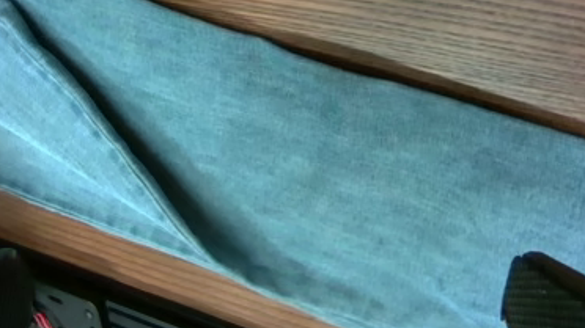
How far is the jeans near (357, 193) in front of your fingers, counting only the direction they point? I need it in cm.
16.6 cm.
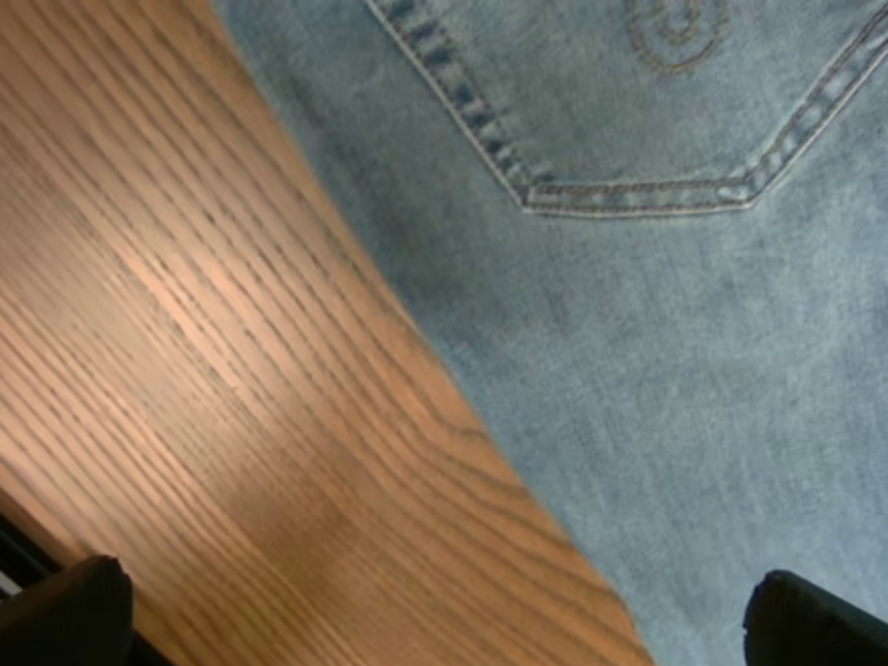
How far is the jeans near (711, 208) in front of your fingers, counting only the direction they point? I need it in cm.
13.0 cm.
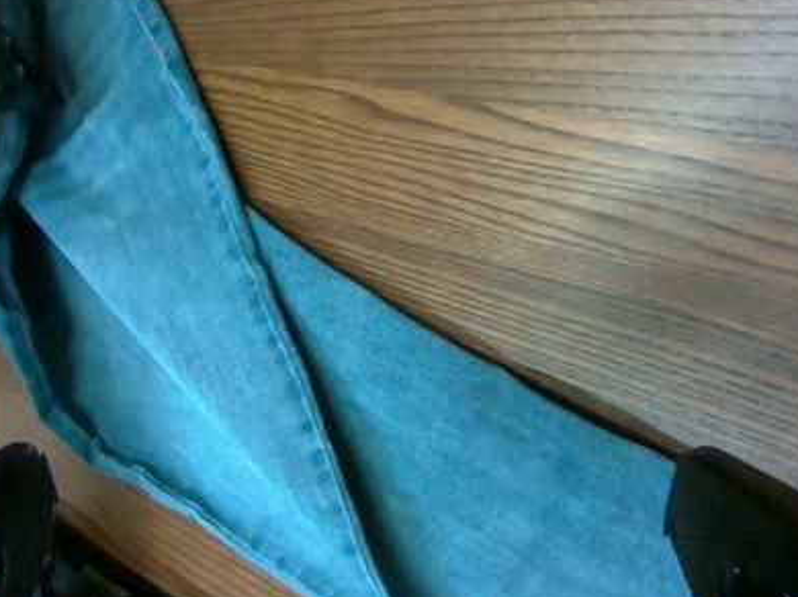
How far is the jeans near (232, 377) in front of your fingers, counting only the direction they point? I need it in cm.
25.0 cm.
